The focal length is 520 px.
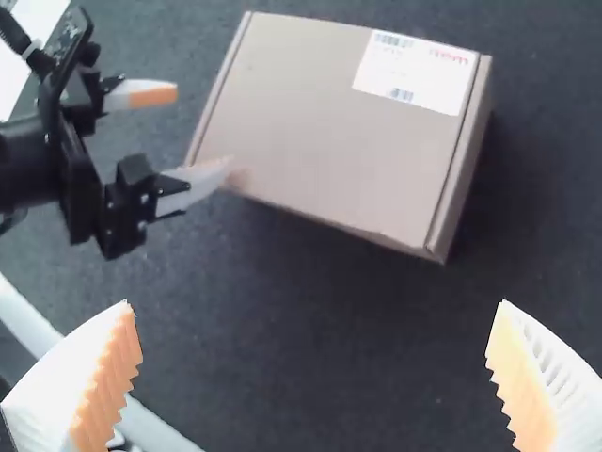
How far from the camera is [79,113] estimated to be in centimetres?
27.7

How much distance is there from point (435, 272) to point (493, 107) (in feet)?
0.44

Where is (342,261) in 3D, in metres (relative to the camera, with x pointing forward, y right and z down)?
(0.383, 0.025, 0.018)

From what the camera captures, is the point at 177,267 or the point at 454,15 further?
the point at 177,267

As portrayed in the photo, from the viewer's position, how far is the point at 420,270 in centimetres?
36.3

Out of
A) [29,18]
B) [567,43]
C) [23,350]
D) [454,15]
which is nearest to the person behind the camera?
[567,43]

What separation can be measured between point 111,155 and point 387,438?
0.36 m

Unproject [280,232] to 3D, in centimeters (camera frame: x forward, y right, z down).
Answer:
(40.3, -2.1, -0.4)

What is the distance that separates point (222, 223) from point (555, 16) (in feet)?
1.11

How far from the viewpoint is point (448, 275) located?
0.36m

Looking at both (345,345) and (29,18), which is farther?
(29,18)

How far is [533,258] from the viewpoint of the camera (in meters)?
0.34

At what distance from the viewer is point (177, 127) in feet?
1.49

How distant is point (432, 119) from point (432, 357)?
0.17 m

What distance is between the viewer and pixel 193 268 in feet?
1.39

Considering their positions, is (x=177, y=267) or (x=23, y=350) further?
(x=23, y=350)

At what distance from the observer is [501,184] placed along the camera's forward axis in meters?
0.35

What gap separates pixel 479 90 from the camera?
0.911 ft

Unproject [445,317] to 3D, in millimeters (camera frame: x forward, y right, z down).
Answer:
(352, 97, 57)

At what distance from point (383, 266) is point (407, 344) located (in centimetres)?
6.0

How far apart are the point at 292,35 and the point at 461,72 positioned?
0.375 ft

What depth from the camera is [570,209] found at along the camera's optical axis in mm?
333

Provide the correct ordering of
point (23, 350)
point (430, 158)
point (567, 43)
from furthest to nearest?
point (23, 350)
point (567, 43)
point (430, 158)
